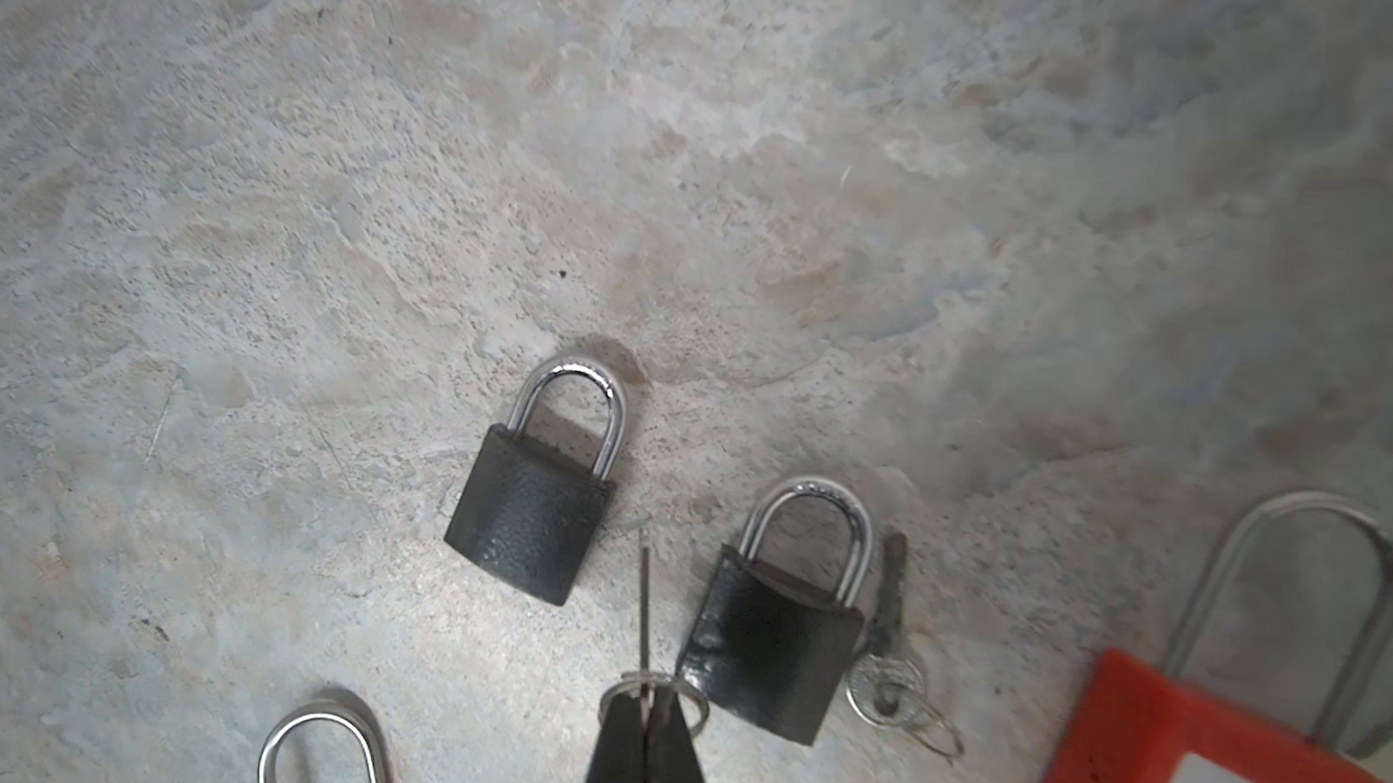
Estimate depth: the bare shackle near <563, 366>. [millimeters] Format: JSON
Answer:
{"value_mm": 138}
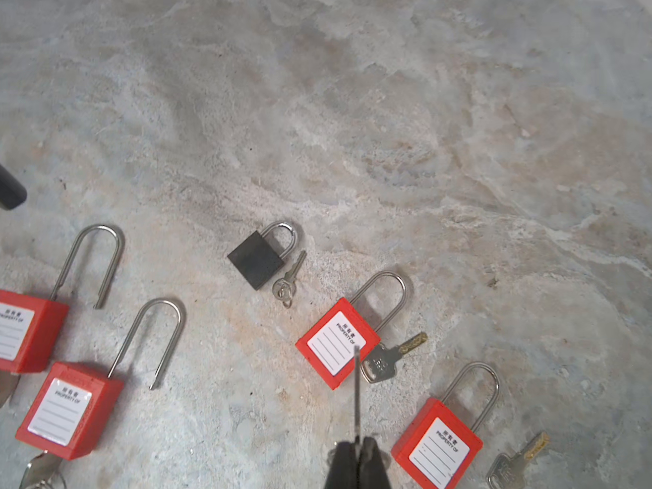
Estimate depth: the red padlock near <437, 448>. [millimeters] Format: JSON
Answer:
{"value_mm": 217}
